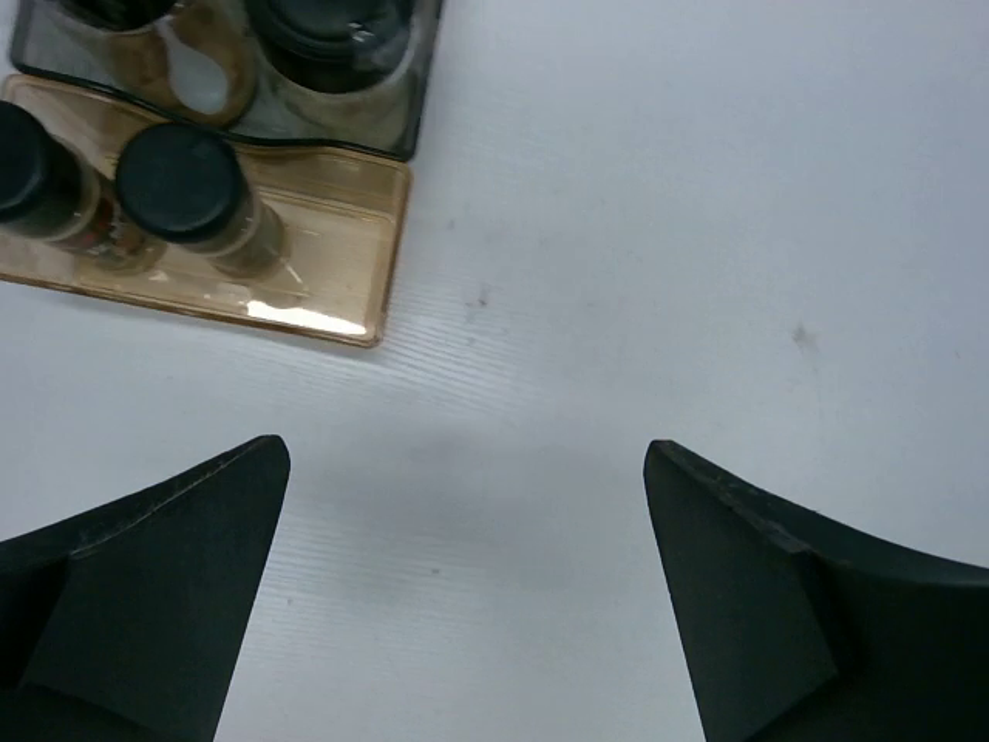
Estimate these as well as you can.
Left/right offset of the larger black-capped jar near [333, 31] with respect to the end effector? Roughly is fine.
Answer: left: 0.05 m
I need the approach-axis distance from the fingertips to the compartment rack near [333, 296]. Roughly is fine.
Answer: approximately 0.15 m
With a tolerance of 0.05 m, is the gripper pointed at the compartment rack near [333, 296]?
Answer: no
tcp to the larger black-capped jar near [333, 31] along the approach axis, how far
Roughly is fine.
Answer: approximately 0.14 m
